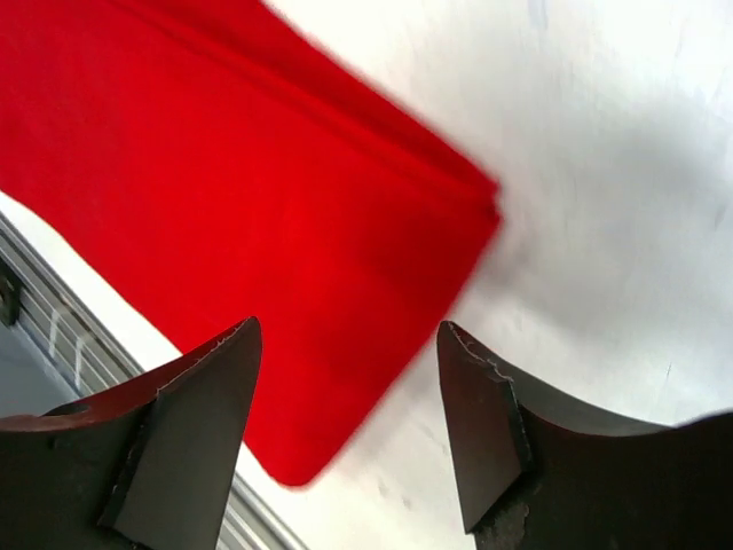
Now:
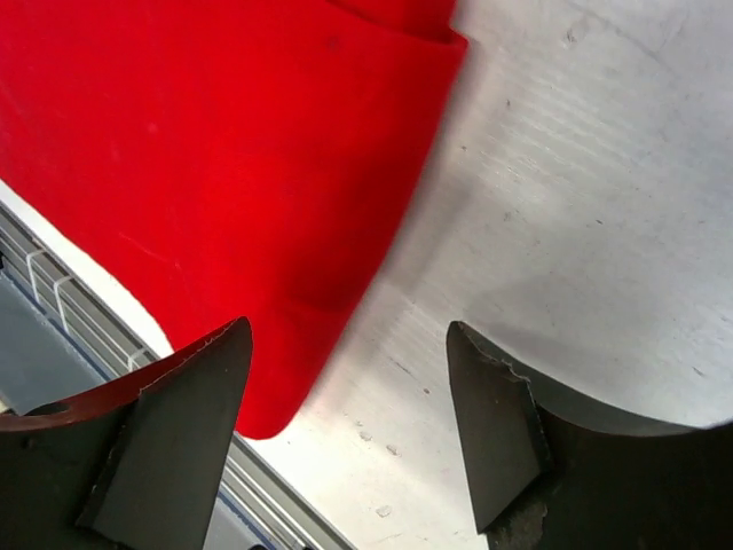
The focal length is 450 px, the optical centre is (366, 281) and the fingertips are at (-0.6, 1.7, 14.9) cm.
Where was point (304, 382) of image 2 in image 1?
[335, 440]
